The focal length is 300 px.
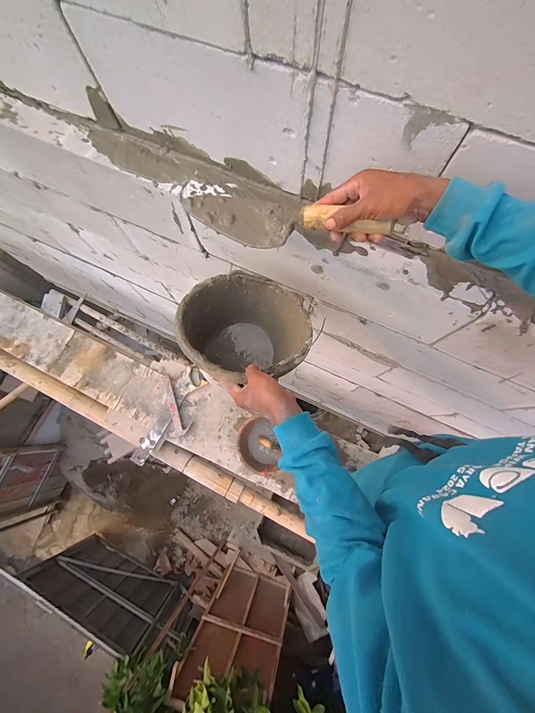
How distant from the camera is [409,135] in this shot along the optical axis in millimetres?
386

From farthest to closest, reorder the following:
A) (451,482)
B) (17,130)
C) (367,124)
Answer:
(17,130) → (367,124) → (451,482)

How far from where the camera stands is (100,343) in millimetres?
1470

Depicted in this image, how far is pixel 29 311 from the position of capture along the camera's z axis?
1.482m

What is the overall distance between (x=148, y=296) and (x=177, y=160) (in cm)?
102.9

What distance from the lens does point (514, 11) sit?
25.6 centimetres

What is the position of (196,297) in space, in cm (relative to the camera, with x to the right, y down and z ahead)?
(-13.5, -11.3, 57.8)

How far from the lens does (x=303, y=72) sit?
37.2 cm

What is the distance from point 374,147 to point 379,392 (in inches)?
39.50

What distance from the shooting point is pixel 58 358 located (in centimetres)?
141.7

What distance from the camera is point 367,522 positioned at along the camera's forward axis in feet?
1.242

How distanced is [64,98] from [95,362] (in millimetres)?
1104

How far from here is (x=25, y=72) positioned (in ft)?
1.875

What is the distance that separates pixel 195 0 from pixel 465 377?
853 millimetres

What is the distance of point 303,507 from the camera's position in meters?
0.395

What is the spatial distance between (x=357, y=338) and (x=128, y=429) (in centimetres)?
110.0

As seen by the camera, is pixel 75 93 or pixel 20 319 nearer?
pixel 75 93

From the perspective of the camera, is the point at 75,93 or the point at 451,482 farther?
the point at 75,93

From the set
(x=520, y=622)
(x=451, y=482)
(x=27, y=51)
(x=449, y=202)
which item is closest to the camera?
(x=520, y=622)

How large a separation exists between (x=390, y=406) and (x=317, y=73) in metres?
1.310

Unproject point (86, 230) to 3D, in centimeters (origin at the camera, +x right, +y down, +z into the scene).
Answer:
(-60.9, -42.5, 101.9)

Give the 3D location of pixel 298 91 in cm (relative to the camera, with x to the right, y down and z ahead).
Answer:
(4.1, -34.9, 39.6)

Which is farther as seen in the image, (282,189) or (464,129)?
(282,189)
